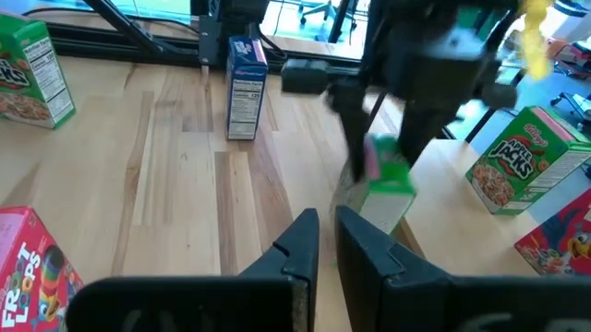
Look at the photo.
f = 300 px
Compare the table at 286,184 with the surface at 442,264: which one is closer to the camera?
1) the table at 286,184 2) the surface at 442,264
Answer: 2) the surface at 442,264
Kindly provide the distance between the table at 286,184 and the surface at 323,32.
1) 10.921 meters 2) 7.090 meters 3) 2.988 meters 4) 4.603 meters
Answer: 3) 2.988 meters
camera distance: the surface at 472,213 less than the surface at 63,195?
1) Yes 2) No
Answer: 2) No
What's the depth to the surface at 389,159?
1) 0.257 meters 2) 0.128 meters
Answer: 1) 0.257 meters
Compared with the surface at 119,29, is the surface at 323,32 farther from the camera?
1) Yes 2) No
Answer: 1) Yes
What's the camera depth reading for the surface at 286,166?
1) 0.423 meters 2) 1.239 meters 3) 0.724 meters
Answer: 1) 0.423 meters
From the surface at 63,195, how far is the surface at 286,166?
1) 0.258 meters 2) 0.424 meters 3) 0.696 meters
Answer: 1) 0.258 meters
